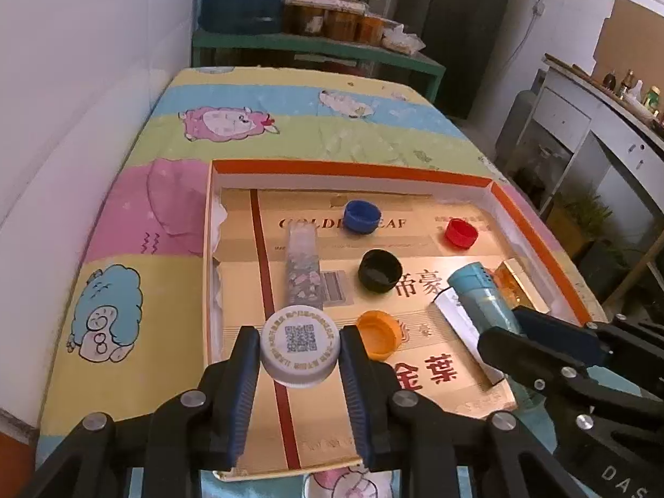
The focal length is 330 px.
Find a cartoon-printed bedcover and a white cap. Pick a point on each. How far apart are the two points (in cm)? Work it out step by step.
Cartoon-printed bedcover: pixel (129, 349), depth ≈ 17.0 cm
White cap: pixel (299, 344), depth ≈ 11.3 cm
Difference in the image plane ≈ 10.3 cm
Depth difference = 17.0 - 11.3 = 5.7 cm
Straight-line distance = √(difference in the image plane² + depth difference²) = √(10.3² + 5.7²) = 11.8 cm
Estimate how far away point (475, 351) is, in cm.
19.4
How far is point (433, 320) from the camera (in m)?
0.215
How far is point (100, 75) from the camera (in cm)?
22.5
